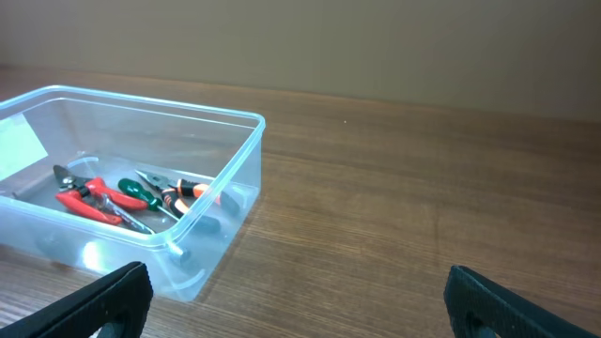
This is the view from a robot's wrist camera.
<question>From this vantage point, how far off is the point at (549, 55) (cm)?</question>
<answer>I'd estimate 48.8 cm.</answer>
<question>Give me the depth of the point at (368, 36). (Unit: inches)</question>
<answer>About 21.1 in from the camera.</answer>
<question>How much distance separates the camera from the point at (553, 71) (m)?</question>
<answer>Estimated at 0.498 m.</answer>
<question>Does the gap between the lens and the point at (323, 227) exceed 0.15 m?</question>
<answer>Yes</answer>
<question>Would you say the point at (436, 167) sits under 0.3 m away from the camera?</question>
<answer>No</answer>
